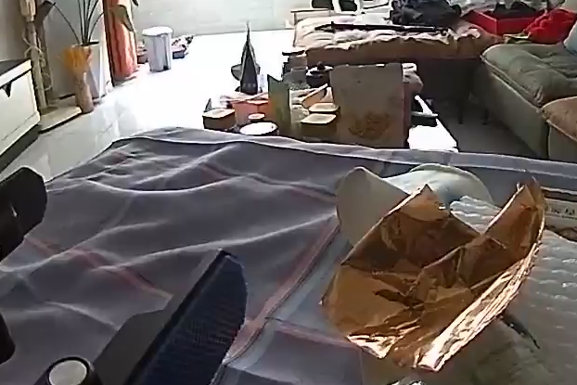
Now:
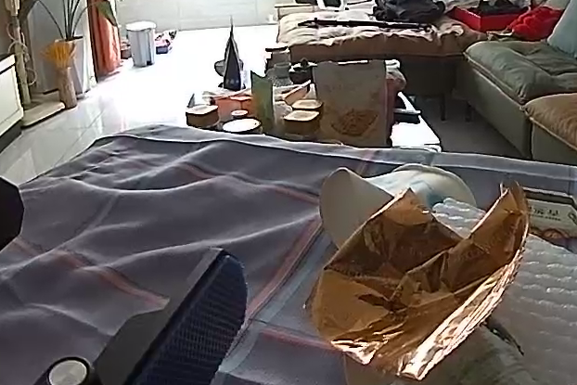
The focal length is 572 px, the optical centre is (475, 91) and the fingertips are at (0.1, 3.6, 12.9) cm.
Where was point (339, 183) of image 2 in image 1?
[357, 182]
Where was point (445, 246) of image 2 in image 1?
[462, 241]
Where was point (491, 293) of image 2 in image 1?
[507, 286]
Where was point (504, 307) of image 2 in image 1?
[520, 301]
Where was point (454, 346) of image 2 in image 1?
[469, 338]
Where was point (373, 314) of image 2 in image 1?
[389, 309]
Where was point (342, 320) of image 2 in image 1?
[359, 316]
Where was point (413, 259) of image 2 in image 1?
[429, 255]
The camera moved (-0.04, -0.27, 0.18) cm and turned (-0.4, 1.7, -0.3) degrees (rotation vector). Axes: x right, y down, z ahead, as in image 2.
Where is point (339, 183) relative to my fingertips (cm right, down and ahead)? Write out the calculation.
Same point in image 1: (357, 182)
Lens distortion: small
Corrected for the turn = (357, 182) rotated by (0.4, -1.7, 0.3) degrees = (339, 178)
Parallax in y = 178 - 183 = -5 px, too small to triangulate
Depth by eye ≈ 32.6 cm
Right of the camera ≈ -8.0 cm
Down from the camera ≈ 5.4 cm
Offset = (right, down, depth) - fingertips = (-8.0, 5.4, 32.6) - (0.1, 3.6, 12.9) = (-8.1, 1.8, 19.7) cm
Between the fingers? no
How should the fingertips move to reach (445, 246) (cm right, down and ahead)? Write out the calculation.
Same point in image 1: (462, 241)
Lens distortion: small
Corrected for the turn = (462, 241) rotated by (0.4, -1.7, 0.3) degrees = (444, 237)
Parallax in y = 237 - 246 = -9 px, too small to triangulate
Depth by eye ≈ 19.0 cm
Right of the camera ≈ -1.0 cm
Down from the camera ≈ 5.3 cm
Offset = (right, down, depth) - fingertips = (-1.0, 5.3, 19.0) - (0.1, 3.6, 12.9) = (-1.1, 1.7, 6.1) cm
Between the fingers? no
